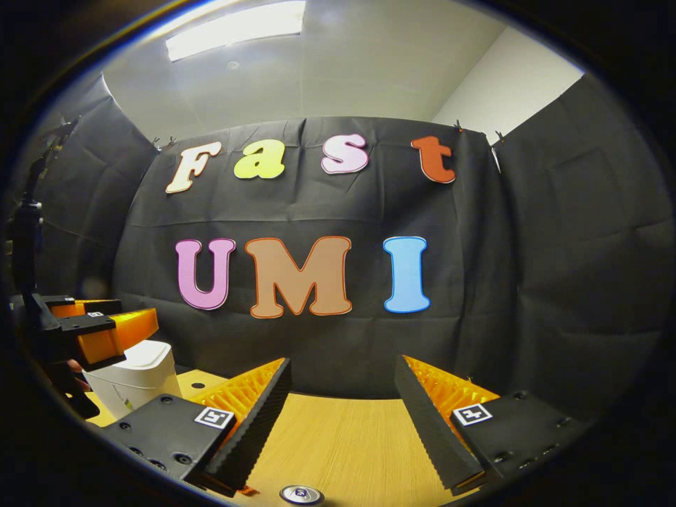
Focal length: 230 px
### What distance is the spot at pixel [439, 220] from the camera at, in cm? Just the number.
80.2

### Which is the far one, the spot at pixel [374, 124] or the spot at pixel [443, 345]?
spot at pixel [374, 124]

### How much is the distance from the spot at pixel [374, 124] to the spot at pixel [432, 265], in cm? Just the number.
78.1

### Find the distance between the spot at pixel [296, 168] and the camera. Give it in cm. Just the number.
91.2

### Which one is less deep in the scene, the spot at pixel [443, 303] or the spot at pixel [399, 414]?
spot at pixel [399, 414]

